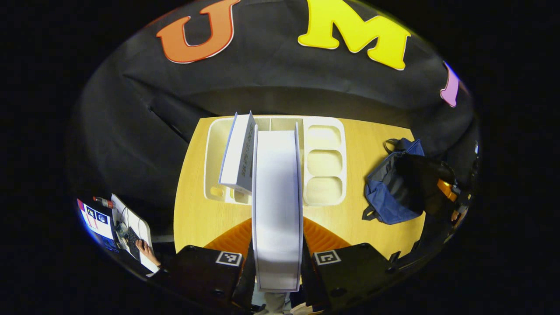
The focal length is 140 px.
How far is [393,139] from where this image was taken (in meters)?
0.47

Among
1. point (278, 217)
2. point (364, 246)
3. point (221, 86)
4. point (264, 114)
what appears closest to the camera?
point (364, 246)

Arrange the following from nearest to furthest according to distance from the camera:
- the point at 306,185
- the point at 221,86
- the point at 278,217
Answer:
the point at 278,217, the point at 306,185, the point at 221,86

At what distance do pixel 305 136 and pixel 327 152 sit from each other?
0.226 feet

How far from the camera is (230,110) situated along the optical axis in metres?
0.52

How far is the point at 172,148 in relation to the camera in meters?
0.64

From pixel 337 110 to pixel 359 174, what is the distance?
0.961 ft

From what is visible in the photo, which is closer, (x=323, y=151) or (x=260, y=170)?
(x=260, y=170)

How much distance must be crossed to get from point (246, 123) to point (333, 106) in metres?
0.36

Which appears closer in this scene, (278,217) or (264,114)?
(278,217)

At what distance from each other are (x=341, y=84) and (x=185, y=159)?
67.1 centimetres

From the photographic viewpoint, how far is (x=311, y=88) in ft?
1.25

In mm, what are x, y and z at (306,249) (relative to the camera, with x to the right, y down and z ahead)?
(19, 72, 77)

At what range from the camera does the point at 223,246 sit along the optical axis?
0.253 ft

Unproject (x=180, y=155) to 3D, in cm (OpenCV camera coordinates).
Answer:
(-62.1, -2.9, 71.1)

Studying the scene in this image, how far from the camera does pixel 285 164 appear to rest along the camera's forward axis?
0.371ft

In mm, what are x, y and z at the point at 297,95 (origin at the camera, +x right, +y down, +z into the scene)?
(63, -243, 420)

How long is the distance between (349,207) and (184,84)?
2.532 ft

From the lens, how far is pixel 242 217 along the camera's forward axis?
403 millimetres

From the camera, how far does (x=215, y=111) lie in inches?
20.43

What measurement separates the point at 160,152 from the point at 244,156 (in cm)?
68.0

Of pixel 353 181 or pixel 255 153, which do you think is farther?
pixel 353 181

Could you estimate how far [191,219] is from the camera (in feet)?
1.30
